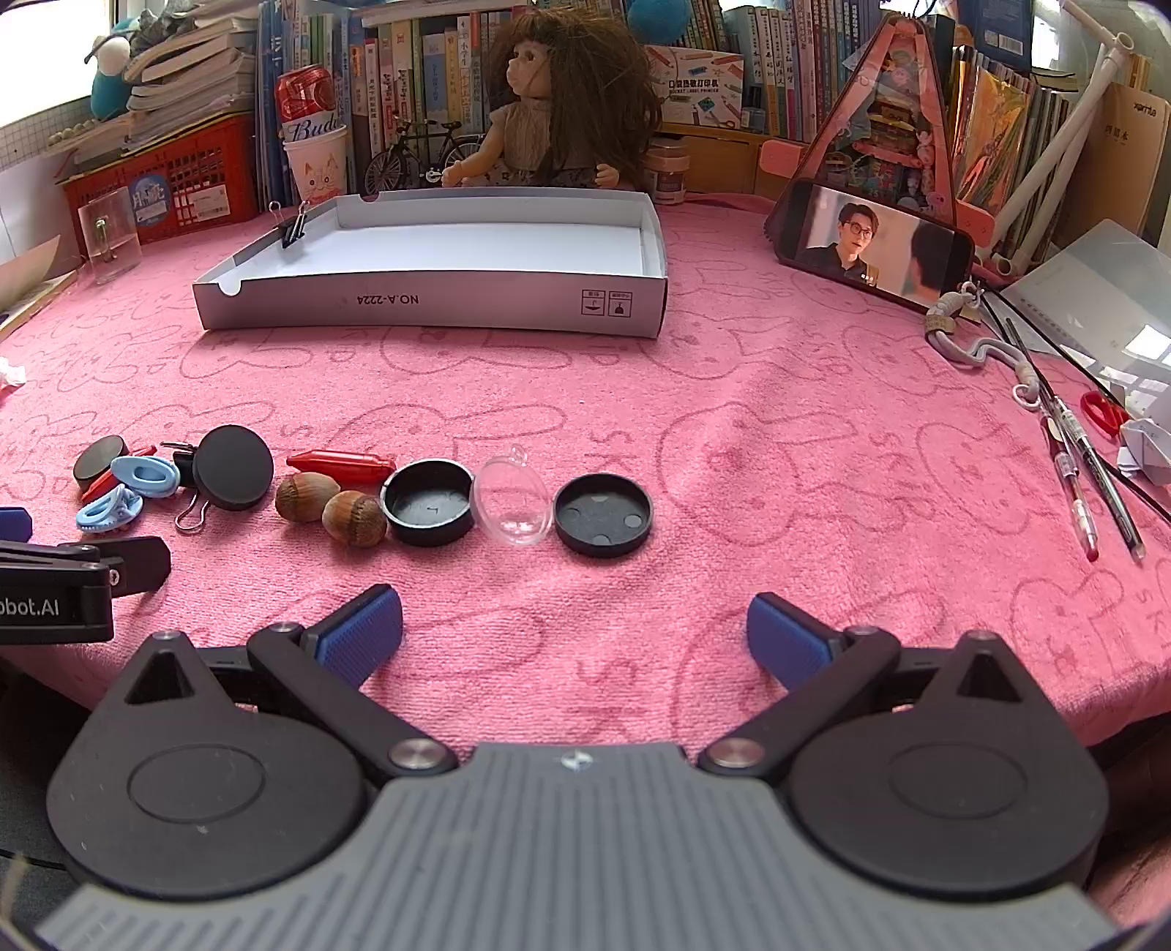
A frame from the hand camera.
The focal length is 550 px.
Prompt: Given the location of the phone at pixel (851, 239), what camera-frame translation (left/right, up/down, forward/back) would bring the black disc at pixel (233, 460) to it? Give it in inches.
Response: 14 right / 7 up / 8 forward

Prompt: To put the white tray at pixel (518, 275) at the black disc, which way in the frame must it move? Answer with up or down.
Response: down

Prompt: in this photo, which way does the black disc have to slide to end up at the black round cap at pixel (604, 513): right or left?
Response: right

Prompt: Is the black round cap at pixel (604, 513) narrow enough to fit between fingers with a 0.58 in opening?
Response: No.

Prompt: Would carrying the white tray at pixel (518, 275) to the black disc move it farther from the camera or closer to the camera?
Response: closer

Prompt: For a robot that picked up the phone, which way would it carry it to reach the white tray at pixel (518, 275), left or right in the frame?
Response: left

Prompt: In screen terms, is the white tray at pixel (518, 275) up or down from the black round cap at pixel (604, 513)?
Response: up

